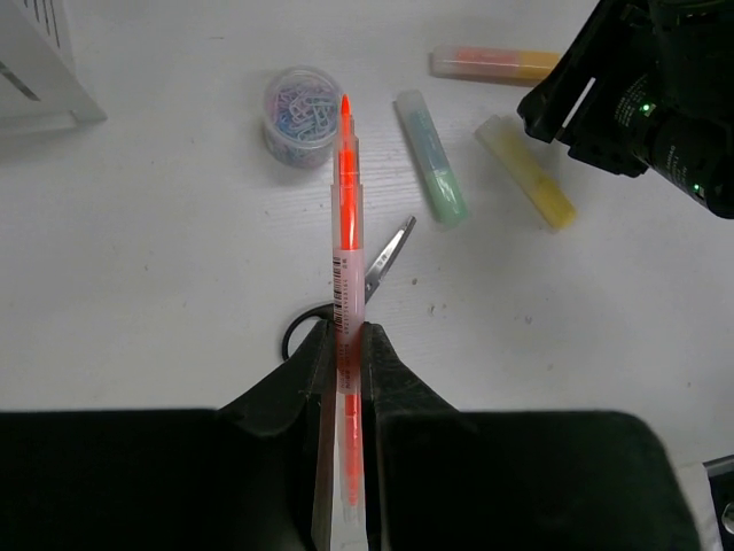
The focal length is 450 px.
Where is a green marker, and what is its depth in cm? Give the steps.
Position in the image: (450, 207)
Opposite edges: (405, 92), (456, 224)
Apparent span = √((456 - 405)² + (224 - 92)²) = 142 px
Physical span ≈ 12.0 cm
Distance from the camera = focal length × physical span / apparent span = 450 × 12.0 / 142 = 38.0 cm
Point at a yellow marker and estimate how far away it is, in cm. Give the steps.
Position in the image: (498, 137)
Opposite edges: (485, 121), (570, 222)
Apparent span = √((570 - 485)² + (222 - 121)²) = 132 px
Physical span ≈ 11.7 cm
Distance from the camera = focal length × physical span / apparent span = 450 × 11.7 / 132 = 39.9 cm
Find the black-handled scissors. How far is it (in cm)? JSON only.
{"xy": [381, 266], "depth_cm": 36.7}
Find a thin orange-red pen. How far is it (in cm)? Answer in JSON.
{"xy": [348, 188], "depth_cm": 13.5}
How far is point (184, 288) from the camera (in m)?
0.335
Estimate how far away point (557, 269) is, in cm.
40.2
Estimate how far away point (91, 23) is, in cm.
33.7
